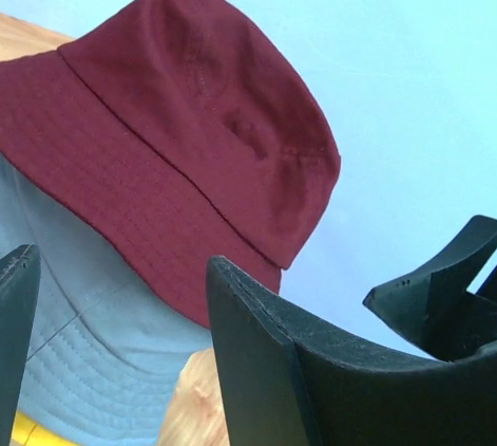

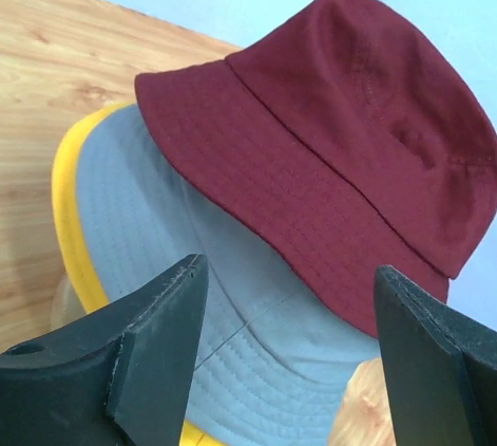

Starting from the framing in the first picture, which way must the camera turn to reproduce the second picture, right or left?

left

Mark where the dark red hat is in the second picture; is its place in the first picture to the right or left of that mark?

left

